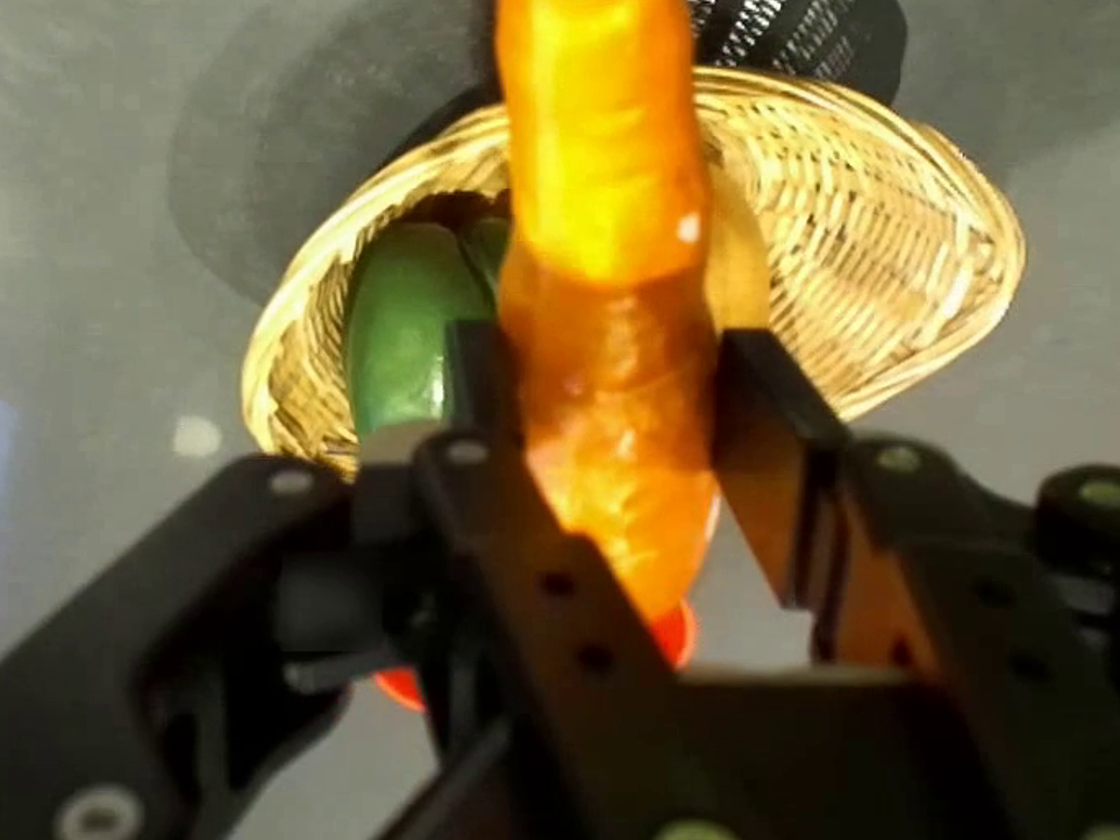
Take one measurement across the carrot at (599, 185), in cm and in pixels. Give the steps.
Actual size ≈ 2.6 cm
Edges: (510, 191), (710, 178)
Size in pixels = sqrt((710 - 510)^2 + (191 - 178)^2) = 200 px
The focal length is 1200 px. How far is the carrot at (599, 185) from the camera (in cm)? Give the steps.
Distance = focal length * actual size / size in pixels = 1200 * 2.6 / 200 = 15.6 cm
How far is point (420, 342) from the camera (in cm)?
36.8
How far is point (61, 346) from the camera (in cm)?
47.0
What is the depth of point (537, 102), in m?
0.152
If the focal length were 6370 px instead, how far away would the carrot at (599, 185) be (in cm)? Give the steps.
Distance = focal length * actual size / size in pixels = 6370 * 2.6 / 200 = 82.8 cm
